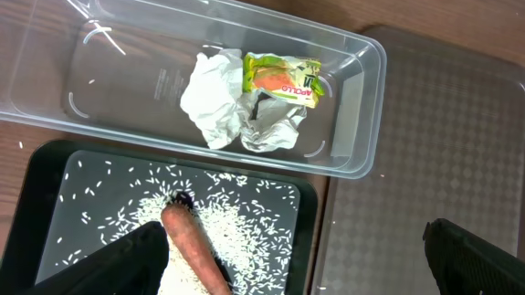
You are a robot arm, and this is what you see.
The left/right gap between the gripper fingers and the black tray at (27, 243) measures 252 millimetres left.
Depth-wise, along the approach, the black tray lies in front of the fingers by 132 millimetres.
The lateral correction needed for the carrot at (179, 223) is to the left.
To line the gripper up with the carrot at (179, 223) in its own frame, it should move 113 millimetres left and 138 millimetres down.
